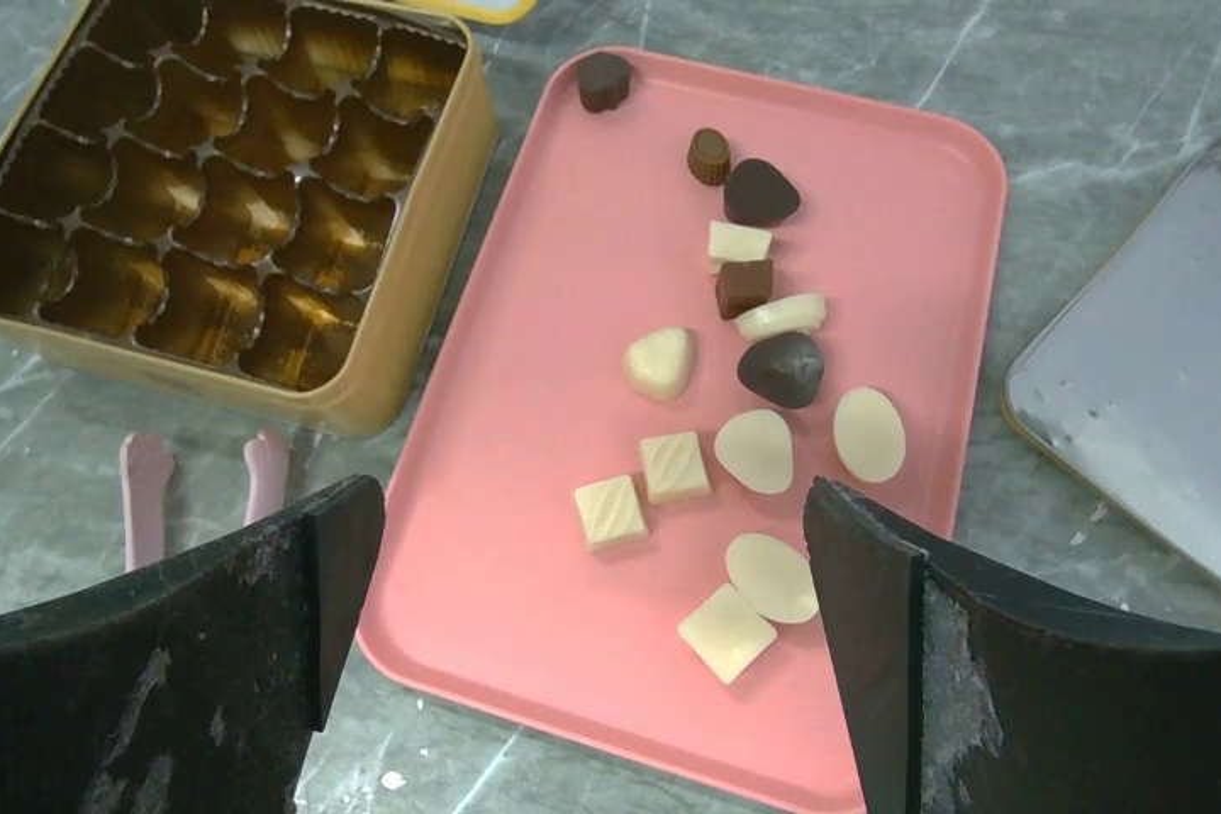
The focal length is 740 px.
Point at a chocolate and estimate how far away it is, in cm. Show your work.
Position in the image: (758, 195)
Edges: (731, 172), (780, 221)
Size in pixels = √((780 − 731)² + (221 − 172)²) = 69 px
Actual size ≈ 3.2 cm
Distance = focal length × actual size ÷ size in pixels = 740 × 3.2 ÷ 69 = 34.3 cm
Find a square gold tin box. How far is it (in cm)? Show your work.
Position in the image: (204, 238)
Edges: (9, 129), (460, 242)
Size in pixels = √((460 − 9)² + (242 − 129)²) = 465 px
Actual size ≈ 19.2 cm
Distance = focal length × actual size ÷ size in pixels = 740 × 19.2 ÷ 465 = 30.6 cm
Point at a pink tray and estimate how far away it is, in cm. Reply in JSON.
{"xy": [519, 626], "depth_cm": 29.2}
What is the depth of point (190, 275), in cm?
31.5
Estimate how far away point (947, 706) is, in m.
0.09
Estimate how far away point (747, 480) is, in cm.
29.0
